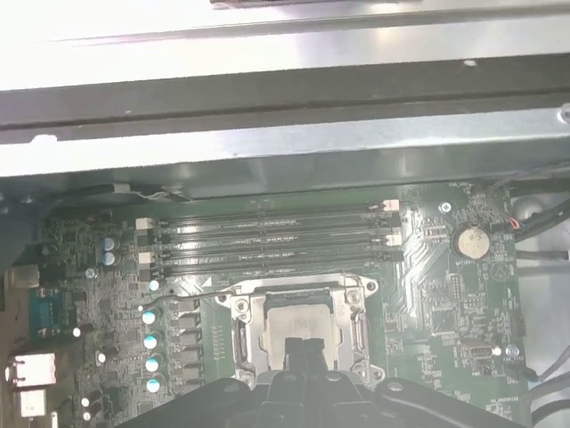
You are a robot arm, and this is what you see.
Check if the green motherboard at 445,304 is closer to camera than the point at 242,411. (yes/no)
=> no
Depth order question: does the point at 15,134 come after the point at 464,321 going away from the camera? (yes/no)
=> no
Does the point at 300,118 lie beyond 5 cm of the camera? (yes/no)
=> yes
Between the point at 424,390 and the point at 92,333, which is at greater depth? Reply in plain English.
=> The point at 92,333 is the more distant one.
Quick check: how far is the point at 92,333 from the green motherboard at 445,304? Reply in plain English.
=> 22.4 cm
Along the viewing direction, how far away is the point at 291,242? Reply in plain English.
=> Around 22.3 cm.
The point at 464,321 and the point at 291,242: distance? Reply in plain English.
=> Looks like 12.2 cm.
